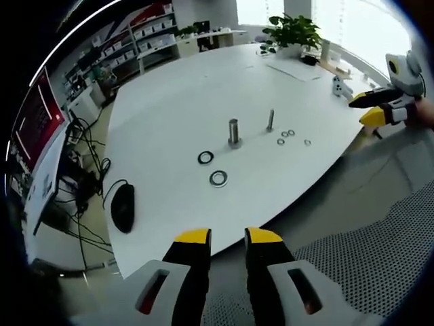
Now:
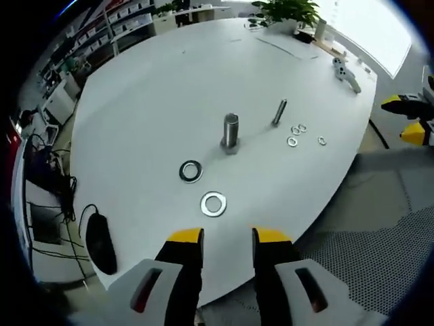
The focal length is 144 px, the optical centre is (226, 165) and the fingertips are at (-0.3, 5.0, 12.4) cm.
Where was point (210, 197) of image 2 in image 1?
[218, 174]
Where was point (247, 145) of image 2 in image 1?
[247, 143]
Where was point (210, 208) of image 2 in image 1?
[217, 182]
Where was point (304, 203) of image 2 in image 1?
[288, 184]
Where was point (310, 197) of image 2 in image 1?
[293, 180]
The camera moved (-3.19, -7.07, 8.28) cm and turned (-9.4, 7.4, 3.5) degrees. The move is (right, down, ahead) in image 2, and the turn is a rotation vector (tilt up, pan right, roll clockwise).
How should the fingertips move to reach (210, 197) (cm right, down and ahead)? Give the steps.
In image 1: (218, 174)
Lens distortion: small
Corrected for the turn = (218, 174) rotated by (9.4, -7.4, -3.5) degrees = (199, 151)
Disparity in y = 151 − 197 = -46 px
Pixels from centre = 151 − 165 = -14 px
Depth = (focal length × move down − pixels from centre × move ahead) / disparity = (144 × (-7.07) − (-14) × 8.28) / (-46) = (-1018.08 − (-115.92)) / (-46) = -902.16 / (-46) = 19.6 cm
Right of the camera = (x − centre x) × depth / focal length = (210 − 226) × 19.6 / 144 = -2.2 cm
Down from the camera = (y − centre y) × depth / focal length = (197 − 165) × 19.6 / 144 = 4.4 cm
From the fingertips = (right, down, depth) − fingertips = (-2.2, 4.4, 19.6) − (-0.3, 5.0, 12.4) = (-1.9, -0.6, 7.2) cm
If I closed now, would that point be between the fingertips? no
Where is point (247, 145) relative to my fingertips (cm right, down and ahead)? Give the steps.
In image 1: (247, 143)
Lens distortion: small
Corrected for the turn = (247, 143) rotated by (9.4, -7.4, -3.5) degrees = (227, 118)
Disparity in y = 118 − 145 = -27 px
Pixels from centre = 118 − 165 = -47 px
Depth = (focal length × move down − pixels from centre × move ahead) / disparity = (144 × (-7.07) − (-47) × 8.28) / (-27) = (-1018.08 − (-389.16)) / (-27) = -628.92 / (-27) = 23.3 cm
Right of the camera = (x − centre x) × depth / focal length = (247 − 226) × 23.3 / 144 = 3.4 cm
Down from the camera = (y − centre y) × depth / focal length = (145 − 165) × 23.3 / 144 = -3.2 cm
From the fingertips = (right, down, depth) − fingertips = (3.4, -3.2, 23.3) − (-0.3, 5.0, 12.4) = (3.7, -8.2, 10.9) cm
If I closed now, would that point be between the fingertips? no
